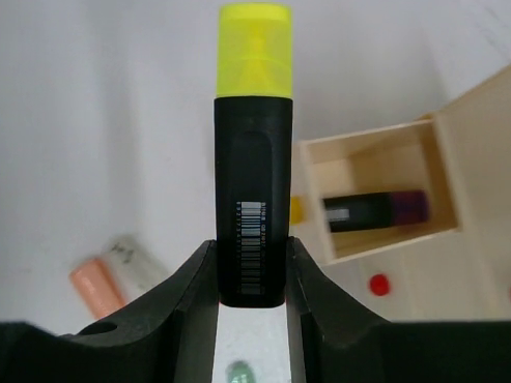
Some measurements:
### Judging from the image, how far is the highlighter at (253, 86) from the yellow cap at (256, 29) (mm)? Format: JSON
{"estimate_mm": 19}

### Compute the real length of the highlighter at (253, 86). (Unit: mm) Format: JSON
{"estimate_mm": 102}

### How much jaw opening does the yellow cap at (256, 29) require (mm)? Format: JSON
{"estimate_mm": 25}

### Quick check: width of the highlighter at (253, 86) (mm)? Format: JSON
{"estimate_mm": 26}

